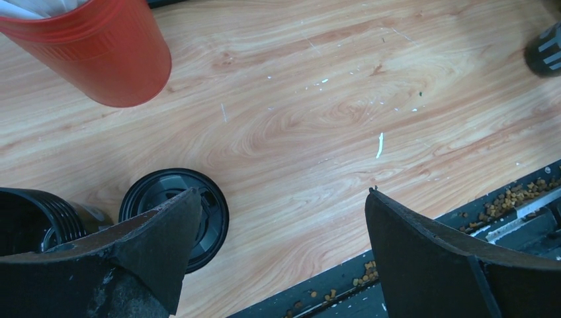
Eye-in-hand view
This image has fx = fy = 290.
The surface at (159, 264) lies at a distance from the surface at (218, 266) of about 22 centimetres.
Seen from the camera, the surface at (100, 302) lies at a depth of 7 centimetres.
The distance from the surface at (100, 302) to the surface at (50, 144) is 31 centimetres.
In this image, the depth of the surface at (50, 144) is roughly 30 centimetres.
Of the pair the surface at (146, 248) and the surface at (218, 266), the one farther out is the surface at (218, 266).
